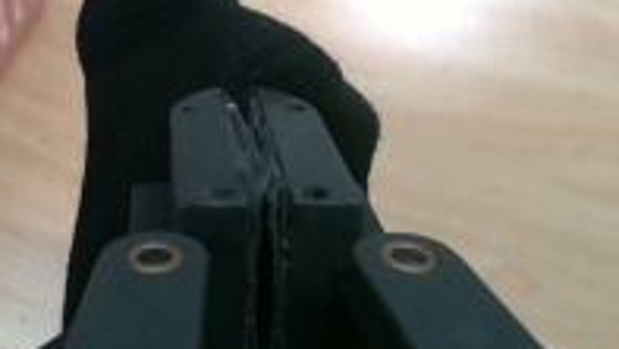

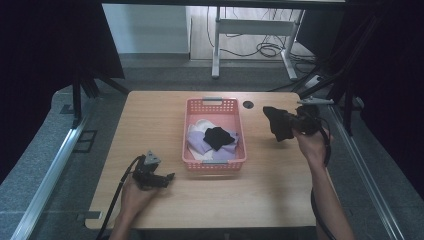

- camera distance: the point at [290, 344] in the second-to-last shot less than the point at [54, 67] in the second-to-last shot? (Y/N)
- Y.
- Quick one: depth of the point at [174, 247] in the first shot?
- 7.2 centimeters.
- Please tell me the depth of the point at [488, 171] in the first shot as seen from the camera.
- 32.3 centimeters.
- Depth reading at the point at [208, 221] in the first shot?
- 7.7 centimeters.
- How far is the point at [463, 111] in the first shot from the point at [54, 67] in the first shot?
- 19.5 centimeters.
